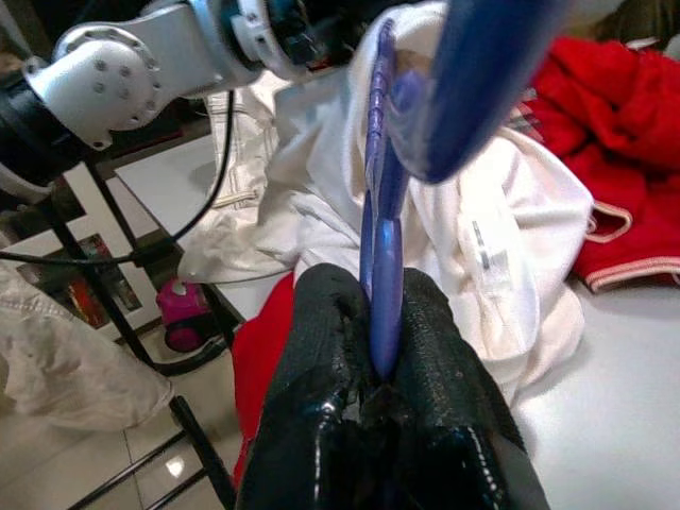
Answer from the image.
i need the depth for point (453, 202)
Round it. roughly 9 inches
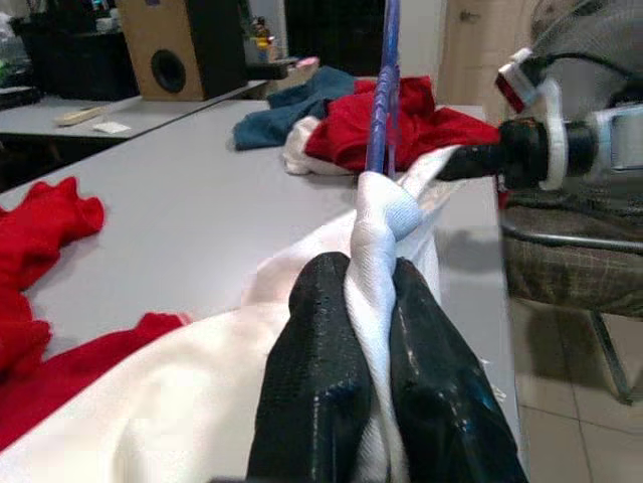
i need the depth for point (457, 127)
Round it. roughly 27 inches
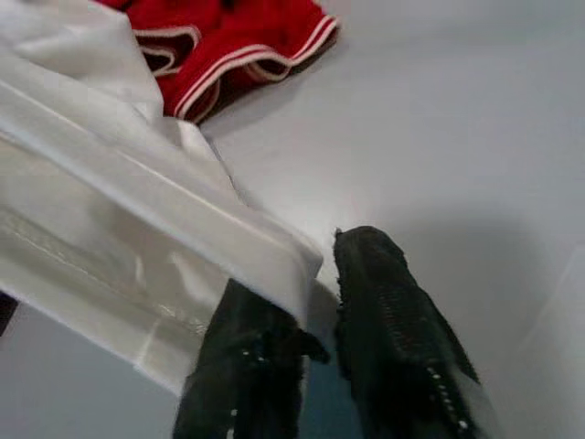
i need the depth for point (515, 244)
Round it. roughly 4 inches
